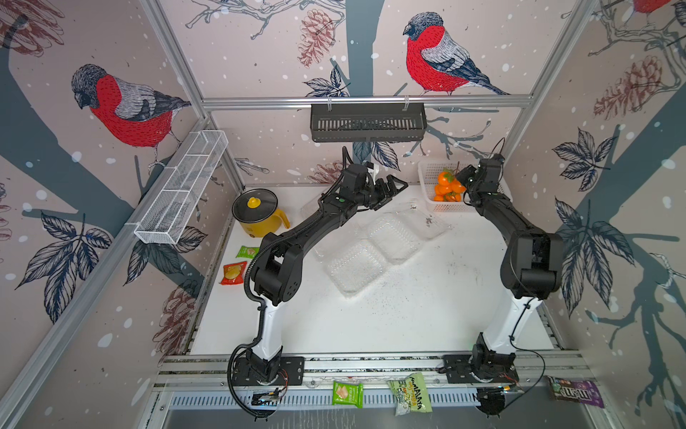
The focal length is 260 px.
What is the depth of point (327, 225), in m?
0.63
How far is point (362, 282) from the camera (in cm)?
92.2
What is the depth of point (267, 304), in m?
0.56
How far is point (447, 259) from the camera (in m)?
0.99
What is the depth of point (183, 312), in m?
0.86
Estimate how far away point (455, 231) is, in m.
1.07
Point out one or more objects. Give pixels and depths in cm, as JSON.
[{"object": "white wire mesh shelf", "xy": [162, 225], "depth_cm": 70.1}, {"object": "yellow pot with black lid", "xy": [258, 214], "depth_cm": 105.0}]
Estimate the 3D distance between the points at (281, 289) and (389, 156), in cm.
82.5
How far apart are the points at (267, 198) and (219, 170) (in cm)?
29.1
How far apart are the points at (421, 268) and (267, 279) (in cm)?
60.3
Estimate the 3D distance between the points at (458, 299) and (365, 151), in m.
0.69
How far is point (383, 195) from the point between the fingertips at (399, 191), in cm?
10.8
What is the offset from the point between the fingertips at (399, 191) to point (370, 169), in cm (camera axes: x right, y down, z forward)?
-9.8, -7.1, -2.5
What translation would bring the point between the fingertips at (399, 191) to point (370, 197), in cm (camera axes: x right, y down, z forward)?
-10.3, 2.2, -8.8
